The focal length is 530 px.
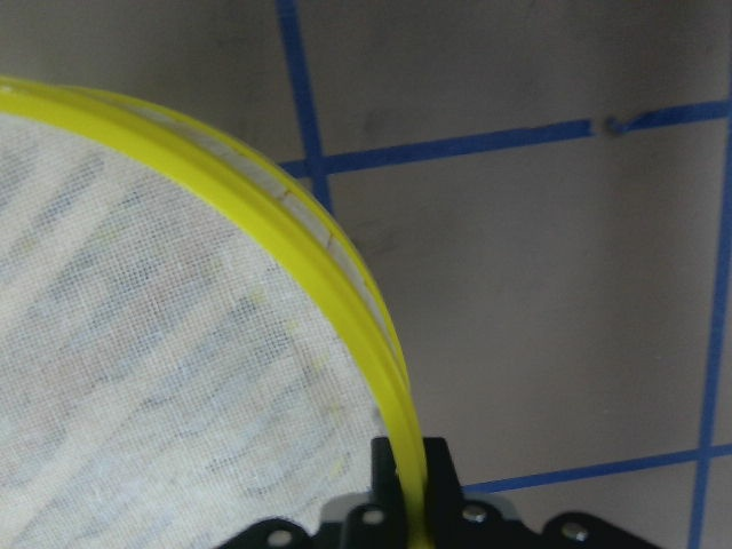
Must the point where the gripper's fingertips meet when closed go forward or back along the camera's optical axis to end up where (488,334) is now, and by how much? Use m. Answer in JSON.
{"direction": "forward", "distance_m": 0.156}

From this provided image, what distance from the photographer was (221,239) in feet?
0.46

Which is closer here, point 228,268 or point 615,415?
point 228,268

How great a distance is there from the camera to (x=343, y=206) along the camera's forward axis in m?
0.28

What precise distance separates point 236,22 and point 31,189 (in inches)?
5.96

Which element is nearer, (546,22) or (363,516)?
(363,516)

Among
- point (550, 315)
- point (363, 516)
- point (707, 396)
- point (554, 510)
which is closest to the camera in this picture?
point (363, 516)

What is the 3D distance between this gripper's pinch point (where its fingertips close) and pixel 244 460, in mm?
51

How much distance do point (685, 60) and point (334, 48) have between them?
178 mm

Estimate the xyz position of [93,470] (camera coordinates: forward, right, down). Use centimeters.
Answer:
(16.5, -8.8, 6.3)

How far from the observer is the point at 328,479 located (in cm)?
16.5

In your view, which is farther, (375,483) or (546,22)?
(546,22)

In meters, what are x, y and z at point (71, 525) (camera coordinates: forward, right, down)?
(0.169, -0.097, 0.082)

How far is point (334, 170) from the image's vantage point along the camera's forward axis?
0.909ft

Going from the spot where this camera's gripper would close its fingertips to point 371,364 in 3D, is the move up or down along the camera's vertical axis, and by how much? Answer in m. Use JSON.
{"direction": "up", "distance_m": 0.039}

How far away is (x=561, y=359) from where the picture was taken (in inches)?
12.76

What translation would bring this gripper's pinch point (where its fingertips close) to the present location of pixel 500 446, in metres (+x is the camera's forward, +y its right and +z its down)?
(0.185, 0.072, 0.054)

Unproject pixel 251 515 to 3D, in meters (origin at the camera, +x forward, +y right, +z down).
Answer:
(0.171, -0.039, 0.079)

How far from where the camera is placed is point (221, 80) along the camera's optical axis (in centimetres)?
25.9

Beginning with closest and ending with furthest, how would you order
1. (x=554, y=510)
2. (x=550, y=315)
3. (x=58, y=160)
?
1. (x=58, y=160)
2. (x=550, y=315)
3. (x=554, y=510)

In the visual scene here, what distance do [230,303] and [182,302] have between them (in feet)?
0.04

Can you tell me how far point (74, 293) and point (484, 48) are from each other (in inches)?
8.39

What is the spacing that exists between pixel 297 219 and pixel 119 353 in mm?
77

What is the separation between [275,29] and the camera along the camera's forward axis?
252mm

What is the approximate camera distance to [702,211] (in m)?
0.30

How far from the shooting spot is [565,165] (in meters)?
0.28

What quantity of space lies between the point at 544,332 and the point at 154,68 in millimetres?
256
